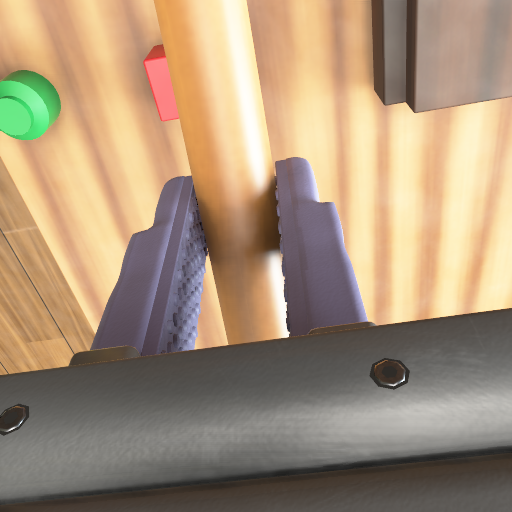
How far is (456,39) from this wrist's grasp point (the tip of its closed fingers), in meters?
0.226

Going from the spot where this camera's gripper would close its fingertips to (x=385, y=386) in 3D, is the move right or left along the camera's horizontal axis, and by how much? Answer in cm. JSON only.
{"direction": "right", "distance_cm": 2.0}

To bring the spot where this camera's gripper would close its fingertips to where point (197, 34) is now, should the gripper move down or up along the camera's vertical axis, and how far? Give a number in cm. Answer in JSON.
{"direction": "up", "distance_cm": 3.5}

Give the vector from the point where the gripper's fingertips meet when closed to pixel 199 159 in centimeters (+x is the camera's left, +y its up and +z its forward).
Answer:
(1.0, 0.7, -2.3)

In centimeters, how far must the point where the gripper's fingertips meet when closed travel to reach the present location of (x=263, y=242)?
2.4

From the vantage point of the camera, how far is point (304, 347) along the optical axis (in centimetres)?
6.5

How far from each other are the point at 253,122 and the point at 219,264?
0.135 ft

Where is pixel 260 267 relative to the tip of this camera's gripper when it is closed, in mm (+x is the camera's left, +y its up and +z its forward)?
(-6, -23, -16)

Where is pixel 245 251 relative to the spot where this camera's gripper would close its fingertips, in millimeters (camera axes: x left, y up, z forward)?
(-2, -18, -17)

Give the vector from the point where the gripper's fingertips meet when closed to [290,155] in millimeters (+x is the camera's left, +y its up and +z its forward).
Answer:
(-35, 68, 261)

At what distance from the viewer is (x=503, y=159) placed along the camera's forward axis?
41.5 centimetres

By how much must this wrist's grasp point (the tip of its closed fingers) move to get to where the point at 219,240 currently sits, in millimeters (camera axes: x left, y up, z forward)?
(6, -15, -16)

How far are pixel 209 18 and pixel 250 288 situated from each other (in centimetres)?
7.1

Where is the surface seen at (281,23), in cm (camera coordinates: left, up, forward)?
(-1.9, 17.1, 35.0)

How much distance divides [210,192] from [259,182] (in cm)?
1.4

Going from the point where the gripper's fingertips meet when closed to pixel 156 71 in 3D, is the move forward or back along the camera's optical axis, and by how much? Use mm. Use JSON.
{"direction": "forward", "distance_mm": 176}

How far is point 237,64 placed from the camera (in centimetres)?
12.1

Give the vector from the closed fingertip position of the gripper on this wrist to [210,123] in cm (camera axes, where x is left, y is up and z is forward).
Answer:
(0.7, 1.5, -2.9)

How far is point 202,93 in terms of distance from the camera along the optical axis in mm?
121

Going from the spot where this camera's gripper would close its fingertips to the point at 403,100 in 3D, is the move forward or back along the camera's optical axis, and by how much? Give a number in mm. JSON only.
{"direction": "forward", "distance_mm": 191}
